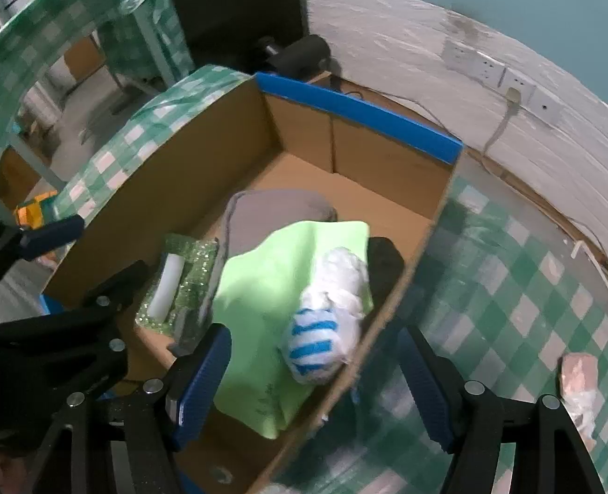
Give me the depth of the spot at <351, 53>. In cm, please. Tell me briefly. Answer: The z-distance from the camera to the spot at <351, 53> is 79.6 centimeters.
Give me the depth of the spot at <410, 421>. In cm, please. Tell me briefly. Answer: The z-distance from the camera to the spot at <410, 421> is 19.0 centimeters.
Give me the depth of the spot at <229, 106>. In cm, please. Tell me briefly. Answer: The z-distance from the camera to the spot at <229, 106> is 26.5 centimeters.
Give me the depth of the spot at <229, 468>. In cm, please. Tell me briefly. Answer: The z-distance from the camera to the spot at <229, 468> is 17.2 centimeters.
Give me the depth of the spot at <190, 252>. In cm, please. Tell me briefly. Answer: The z-distance from the camera to the spot at <190, 252> is 28.5 centimeters.
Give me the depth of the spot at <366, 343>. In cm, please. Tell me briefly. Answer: The z-distance from the camera to the spot at <366, 343> is 13.3 centimeters.
